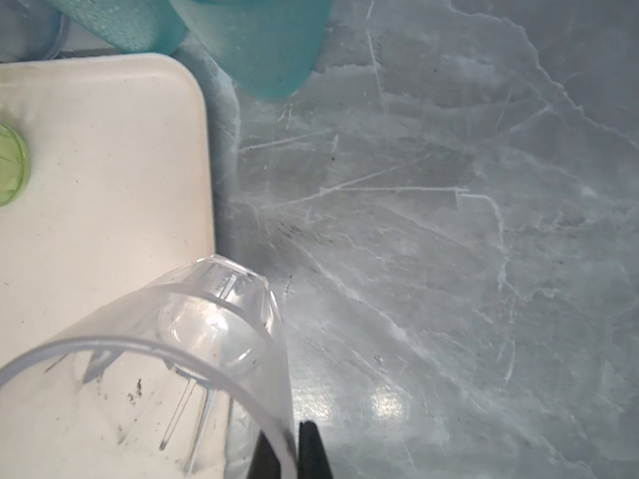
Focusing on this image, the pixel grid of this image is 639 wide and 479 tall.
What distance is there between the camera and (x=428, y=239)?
233 millimetres

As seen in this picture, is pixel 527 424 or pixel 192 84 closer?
pixel 192 84

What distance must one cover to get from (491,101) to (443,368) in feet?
0.56

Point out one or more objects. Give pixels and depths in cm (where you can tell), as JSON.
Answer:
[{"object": "clear tumbler", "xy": [119, 424]}, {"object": "tray", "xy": [89, 191], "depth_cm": 21.8}]

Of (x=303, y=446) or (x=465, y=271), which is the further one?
(x=465, y=271)

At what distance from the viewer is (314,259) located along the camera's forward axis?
230 millimetres

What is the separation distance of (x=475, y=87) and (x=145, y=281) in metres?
0.25

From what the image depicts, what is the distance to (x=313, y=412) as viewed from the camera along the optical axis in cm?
23.4

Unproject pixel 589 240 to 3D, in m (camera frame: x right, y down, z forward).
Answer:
(0.180, 0.001, 0.238)

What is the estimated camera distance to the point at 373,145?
0.23 meters

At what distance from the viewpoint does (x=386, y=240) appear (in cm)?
23.2

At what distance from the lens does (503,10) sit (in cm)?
23.1

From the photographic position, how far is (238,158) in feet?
0.74

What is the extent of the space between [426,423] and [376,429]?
35mm

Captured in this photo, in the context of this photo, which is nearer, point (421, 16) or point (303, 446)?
point (303, 446)

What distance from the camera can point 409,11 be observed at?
22.8 cm

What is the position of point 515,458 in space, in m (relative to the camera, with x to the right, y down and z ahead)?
(0.136, 0.144, 0.241)

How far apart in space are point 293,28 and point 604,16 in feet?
0.74
